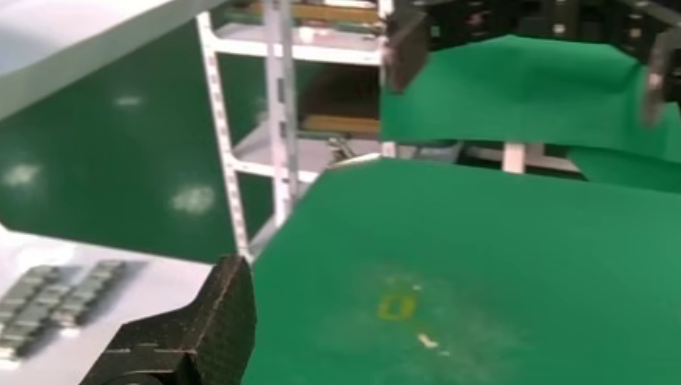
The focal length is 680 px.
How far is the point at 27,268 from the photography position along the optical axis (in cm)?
88.0

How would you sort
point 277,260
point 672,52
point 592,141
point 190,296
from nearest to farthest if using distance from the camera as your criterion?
point 672,52 < point 277,260 < point 190,296 < point 592,141

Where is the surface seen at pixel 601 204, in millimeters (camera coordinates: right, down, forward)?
(302, 13, 758)

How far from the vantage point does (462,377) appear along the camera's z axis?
0.534 metres

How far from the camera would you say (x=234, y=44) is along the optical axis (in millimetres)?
1633

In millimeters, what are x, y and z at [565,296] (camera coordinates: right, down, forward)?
(212, 98, 616)

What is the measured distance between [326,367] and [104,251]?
0.454 meters

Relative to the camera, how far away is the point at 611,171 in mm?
1410

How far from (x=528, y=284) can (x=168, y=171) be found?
6.805 feet

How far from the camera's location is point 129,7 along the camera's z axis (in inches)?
19.28

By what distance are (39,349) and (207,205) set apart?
5.284ft

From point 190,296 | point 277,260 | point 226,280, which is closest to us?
point 226,280

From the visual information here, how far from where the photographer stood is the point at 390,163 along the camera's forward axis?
2.792ft

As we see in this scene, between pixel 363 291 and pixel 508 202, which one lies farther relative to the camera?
pixel 508 202

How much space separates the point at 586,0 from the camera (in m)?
0.310

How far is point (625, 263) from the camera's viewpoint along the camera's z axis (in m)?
0.658

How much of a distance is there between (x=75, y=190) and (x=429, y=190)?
1.947 metres

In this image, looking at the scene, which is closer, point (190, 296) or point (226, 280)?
point (226, 280)

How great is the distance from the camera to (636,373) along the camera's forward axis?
531mm

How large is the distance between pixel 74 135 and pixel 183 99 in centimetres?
49.9

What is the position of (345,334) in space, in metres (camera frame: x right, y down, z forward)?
(0.005, 0.121, 0.580)

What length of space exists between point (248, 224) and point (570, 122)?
114.1 cm
